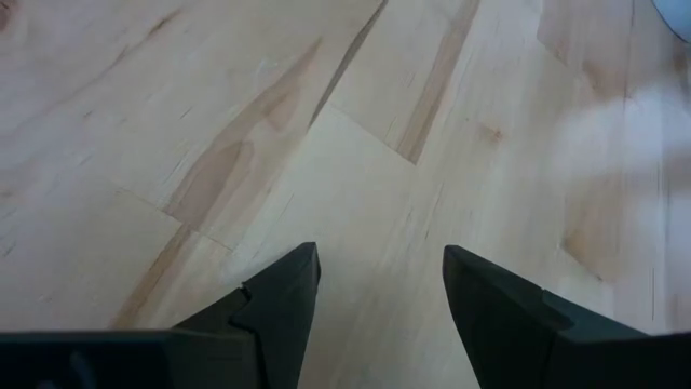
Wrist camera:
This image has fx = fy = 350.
Q: Of the spot at pixel (383, 196) and the spot at pixel (148, 119), which is a longer way from the camera?
[a] the spot at pixel (148, 119) [b] the spot at pixel (383, 196)
A: [b]
Q: From where this photo was taken, how far away is the spot at pixel (213, 62)?
[a] 7 in [b] 5 in [c] 2 in [d] 3 in
A: [b]
Q: does the spot at pixel (154, 57) sit closer to the lens than the spot at pixel (633, 193) does
[a] Yes [b] No
A: [a]
Q: Which is more close to camera, the spot at pixel (544, 93) or the spot at pixel (105, 224)?
[a] the spot at pixel (105, 224) [b] the spot at pixel (544, 93)
A: [a]
